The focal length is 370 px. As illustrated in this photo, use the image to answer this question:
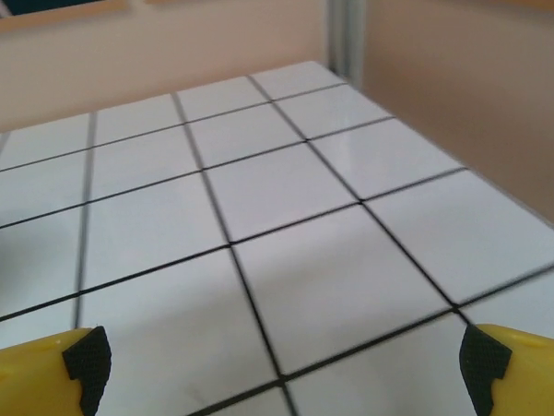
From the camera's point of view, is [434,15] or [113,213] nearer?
[113,213]

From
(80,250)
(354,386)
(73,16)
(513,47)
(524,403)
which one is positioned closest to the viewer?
(524,403)

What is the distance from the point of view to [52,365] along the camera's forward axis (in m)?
0.072

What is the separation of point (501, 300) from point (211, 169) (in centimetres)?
23.7

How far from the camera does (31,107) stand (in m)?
0.432

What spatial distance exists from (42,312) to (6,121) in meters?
0.323

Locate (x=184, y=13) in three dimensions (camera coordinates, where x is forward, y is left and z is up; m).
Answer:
(0.433, 0.110, 0.232)

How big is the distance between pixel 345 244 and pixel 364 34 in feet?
1.156

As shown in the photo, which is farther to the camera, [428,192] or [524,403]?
[428,192]

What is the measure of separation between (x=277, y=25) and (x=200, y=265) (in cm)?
36.9

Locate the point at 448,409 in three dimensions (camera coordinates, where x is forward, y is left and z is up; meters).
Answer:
(0.157, -0.075, -0.088)

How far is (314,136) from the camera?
35.0 centimetres

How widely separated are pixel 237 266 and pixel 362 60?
38.1 centimetres

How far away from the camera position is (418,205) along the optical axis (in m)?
0.260

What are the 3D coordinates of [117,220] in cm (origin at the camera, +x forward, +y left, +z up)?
(28.1, 12.3, -1.0)

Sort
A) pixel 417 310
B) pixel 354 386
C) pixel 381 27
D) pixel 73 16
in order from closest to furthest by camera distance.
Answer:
1. pixel 354 386
2. pixel 417 310
3. pixel 73 16
4. pixel 381 27

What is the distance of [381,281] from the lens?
0.699 ft

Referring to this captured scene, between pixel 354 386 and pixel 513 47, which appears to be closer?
pixel 354 386

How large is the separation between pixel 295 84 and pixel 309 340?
34.3 centimetres

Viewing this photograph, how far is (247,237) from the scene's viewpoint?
0.253 meters

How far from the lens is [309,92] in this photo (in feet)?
1.413

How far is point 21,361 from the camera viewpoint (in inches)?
2.83

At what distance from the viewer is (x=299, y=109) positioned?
396mm
